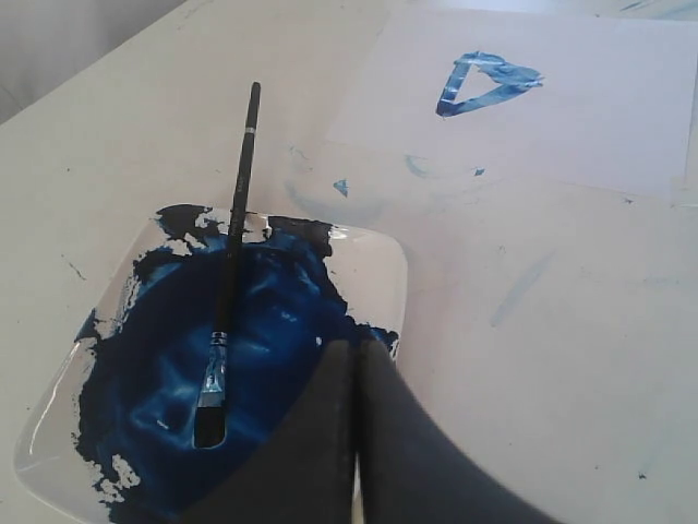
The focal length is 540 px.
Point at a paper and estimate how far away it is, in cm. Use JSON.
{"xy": [578, 100], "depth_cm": 48.0}
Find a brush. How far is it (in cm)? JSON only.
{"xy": [209, 419], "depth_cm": 36.6}
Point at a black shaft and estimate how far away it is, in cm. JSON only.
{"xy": [229, 277], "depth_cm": 42.8}
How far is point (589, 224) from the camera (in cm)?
40.3
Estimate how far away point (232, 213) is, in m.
0.452
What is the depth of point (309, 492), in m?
0.064
